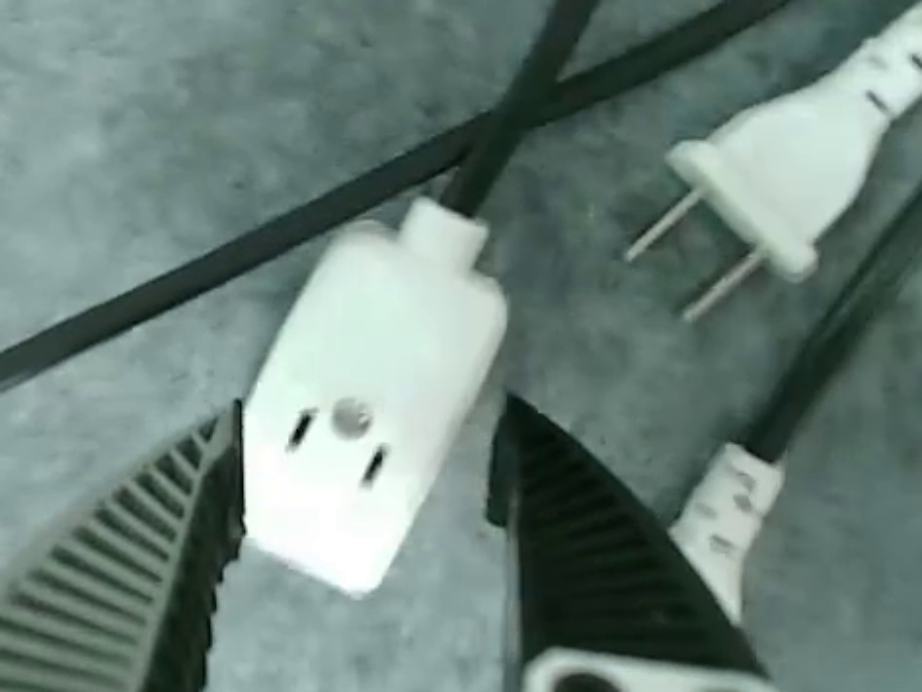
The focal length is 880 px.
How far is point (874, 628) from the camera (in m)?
0.156
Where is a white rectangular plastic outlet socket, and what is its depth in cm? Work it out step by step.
Pixel: (383, 349)
Edges: (279, 560), (453, 213)
Size in the image = √((453 - 279)² + (560 - 213)²) = 388 px
Real size ≈ 6.4 cm
Depth = focal length · real size / size in the image = 880 · 6.4 / 388 = 14.5 cm
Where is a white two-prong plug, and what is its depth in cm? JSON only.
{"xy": [790, 174], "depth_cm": 14.6}
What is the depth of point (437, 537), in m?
0.162
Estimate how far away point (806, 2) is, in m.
0.150
